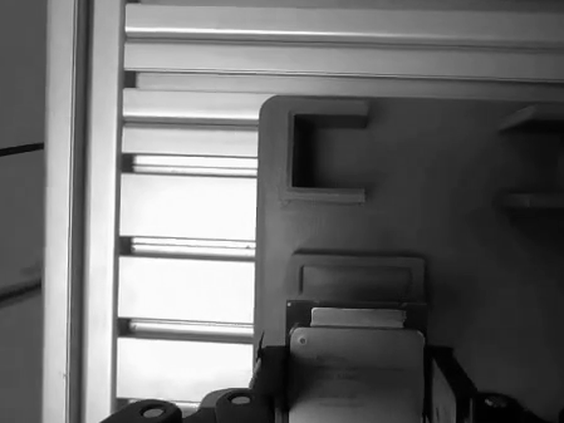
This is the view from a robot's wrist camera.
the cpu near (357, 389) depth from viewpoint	6.0 inches
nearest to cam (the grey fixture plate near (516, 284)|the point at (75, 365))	the grey fixture plate near (516, 284)
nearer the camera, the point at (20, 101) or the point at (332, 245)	the point at (332, 245)
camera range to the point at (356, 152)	8.8 inches
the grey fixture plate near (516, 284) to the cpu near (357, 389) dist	4.2 inches
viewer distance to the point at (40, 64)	44.9 inches
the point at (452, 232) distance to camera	8.7 inches
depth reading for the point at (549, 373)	8.5 inches
